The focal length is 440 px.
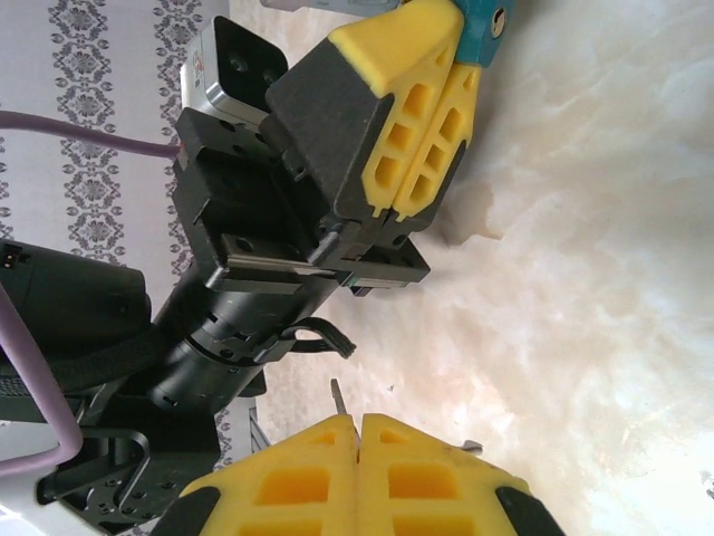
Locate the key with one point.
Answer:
(336,395)

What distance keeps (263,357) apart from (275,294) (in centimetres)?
4.1

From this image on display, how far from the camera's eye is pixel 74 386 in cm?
16.3

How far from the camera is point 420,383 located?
0.796 feet

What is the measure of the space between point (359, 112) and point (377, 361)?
0.634ft

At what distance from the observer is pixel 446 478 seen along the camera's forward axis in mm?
70

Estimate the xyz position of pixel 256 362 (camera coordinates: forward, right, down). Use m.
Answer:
(0.195, -0.045, 0.040)

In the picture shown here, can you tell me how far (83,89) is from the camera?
618mm

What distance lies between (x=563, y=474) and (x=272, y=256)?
0.129 meters

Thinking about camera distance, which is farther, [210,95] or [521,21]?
[210,95]

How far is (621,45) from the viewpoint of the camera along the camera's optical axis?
12.8 centimetres

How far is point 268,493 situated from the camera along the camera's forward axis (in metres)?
0.069

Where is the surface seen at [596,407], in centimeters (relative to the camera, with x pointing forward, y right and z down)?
(14.4, 7.9, 4.4)

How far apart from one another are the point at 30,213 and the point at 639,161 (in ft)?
2.337

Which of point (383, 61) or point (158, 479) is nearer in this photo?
point (383, 61)

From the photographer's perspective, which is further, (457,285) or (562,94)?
(457,285)

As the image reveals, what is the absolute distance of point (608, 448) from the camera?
14.0cm

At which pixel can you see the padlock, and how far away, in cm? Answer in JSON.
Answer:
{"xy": [482, 25], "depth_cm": 13.1}

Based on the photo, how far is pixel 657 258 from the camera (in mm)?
123
